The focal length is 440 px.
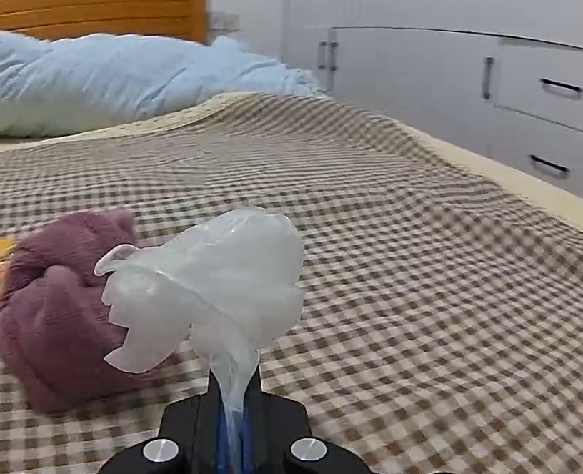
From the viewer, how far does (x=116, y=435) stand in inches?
6.21

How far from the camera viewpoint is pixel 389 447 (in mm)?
161

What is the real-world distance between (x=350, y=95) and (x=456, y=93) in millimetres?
560

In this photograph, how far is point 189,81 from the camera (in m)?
0.771

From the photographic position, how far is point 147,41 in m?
0.811

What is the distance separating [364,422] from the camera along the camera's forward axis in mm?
175

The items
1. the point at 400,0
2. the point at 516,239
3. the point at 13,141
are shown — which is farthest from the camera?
the point at 400,0

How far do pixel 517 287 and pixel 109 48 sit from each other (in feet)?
2.629

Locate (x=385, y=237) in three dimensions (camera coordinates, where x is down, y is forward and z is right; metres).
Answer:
(0.000, 0.353, 0.077)

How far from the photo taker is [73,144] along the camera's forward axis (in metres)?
0.627

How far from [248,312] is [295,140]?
58.8cm

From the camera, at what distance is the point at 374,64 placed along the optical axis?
1.530 meters

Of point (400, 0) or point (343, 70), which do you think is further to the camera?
point (343, 70)

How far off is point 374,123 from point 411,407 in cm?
55.2

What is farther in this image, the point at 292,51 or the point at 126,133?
the point at 292,51

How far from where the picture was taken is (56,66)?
2.243 feet

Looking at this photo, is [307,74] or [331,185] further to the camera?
[307,74]

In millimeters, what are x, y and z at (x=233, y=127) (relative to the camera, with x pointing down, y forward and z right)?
(-187, 732, -95)

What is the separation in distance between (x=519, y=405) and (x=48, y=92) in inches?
31.73

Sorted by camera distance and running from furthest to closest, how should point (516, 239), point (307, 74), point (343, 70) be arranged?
1. point (343, 70)
2. point (307, 74)
3. point (516, 239)

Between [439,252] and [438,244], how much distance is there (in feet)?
0.048

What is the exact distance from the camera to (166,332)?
0.372 feet

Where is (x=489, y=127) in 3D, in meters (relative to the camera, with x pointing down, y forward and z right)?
(-0.311, 1.145, 0.570)
